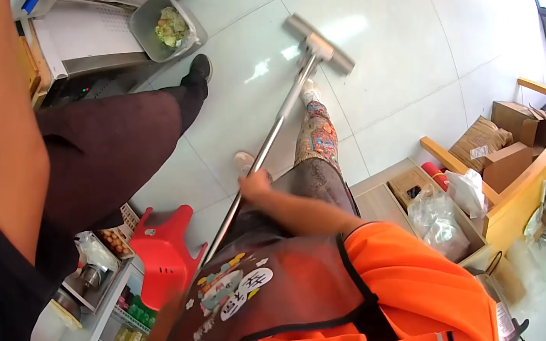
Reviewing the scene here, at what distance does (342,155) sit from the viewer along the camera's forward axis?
1.218 metres

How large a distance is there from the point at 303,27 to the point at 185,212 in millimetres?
1199

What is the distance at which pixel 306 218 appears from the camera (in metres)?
0.378

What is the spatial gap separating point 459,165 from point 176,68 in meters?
1.417

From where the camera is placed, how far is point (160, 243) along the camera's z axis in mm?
1186

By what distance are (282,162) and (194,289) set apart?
2.857 ft

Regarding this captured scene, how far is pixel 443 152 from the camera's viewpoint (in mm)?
983

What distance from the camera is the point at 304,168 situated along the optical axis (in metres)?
0.666

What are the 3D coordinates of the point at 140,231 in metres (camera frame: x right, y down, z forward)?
(-0.769, 0.364, 1.196)

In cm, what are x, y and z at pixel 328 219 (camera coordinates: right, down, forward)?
(8.5, 7.5, 35.4)

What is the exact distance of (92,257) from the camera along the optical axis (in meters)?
1.051

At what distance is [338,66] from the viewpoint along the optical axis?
98.7 cm

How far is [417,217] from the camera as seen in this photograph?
2.754ft

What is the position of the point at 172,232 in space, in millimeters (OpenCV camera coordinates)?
(-559, 354, 1214)

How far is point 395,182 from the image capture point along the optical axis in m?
1.112

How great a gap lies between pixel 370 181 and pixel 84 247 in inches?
68.89
